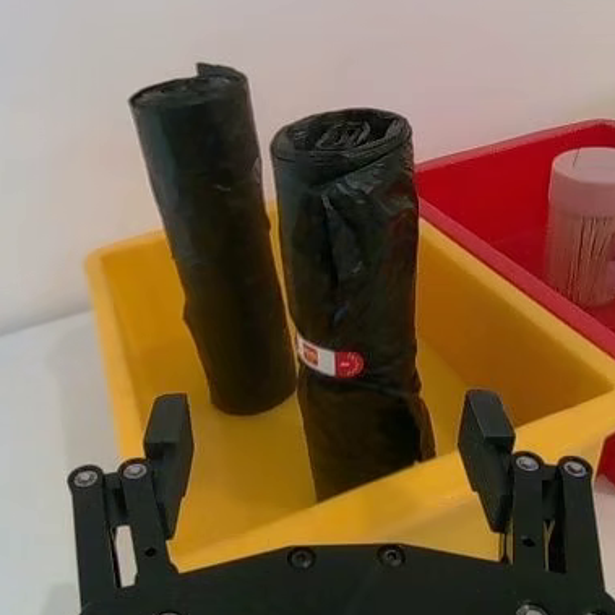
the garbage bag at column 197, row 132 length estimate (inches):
6
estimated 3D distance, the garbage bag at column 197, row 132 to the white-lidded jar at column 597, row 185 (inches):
8
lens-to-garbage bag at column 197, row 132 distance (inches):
9
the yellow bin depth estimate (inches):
12
